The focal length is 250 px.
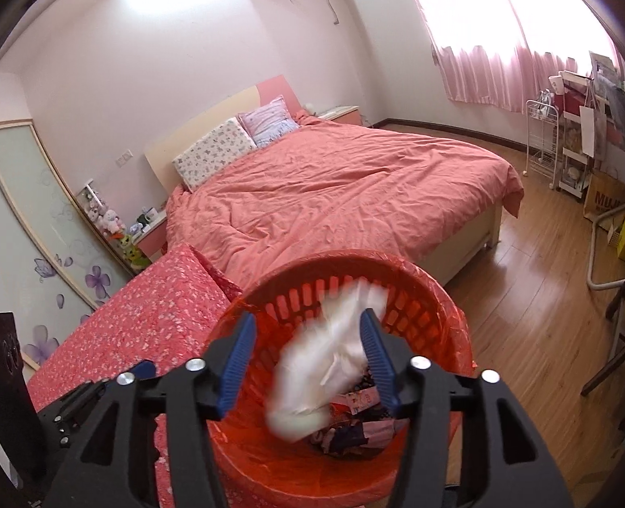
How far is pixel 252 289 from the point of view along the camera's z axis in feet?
0.99

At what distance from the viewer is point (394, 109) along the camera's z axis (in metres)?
2.44

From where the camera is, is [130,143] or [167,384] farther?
[130,143]

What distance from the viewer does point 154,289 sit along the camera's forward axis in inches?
15.49

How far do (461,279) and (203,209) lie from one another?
1.46 metres

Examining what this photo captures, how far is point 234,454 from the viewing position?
0.540 feet

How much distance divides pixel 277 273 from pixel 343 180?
0.77 metres

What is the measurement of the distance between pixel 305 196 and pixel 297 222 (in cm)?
19.0

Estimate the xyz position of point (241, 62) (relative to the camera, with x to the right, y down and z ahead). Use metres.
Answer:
(-0.650, -1.776, 1.734)

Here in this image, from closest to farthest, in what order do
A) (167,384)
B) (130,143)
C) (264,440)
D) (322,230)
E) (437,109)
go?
(167,384)
(264,440)
(322,230)
(130,143)
(437,109)

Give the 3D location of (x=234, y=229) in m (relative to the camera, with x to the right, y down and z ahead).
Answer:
(-0.314, -0.098, 0.965)

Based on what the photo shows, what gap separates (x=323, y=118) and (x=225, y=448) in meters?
2.36

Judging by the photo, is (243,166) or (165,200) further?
(165,200)

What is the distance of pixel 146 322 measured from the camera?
1.079 ft

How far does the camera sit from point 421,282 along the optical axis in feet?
0.71

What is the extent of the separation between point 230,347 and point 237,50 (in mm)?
2563

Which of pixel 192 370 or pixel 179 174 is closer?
pixel 192 370

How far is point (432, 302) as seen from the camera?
0.676 feet

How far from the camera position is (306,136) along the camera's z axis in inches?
66.86

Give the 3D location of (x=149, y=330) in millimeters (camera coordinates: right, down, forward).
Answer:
(-251, 118, 310)

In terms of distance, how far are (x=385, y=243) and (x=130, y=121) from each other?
7.645ft

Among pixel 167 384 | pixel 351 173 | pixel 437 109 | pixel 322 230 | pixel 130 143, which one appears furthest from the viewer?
pixel 437 109

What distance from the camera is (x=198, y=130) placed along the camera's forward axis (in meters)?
1.82
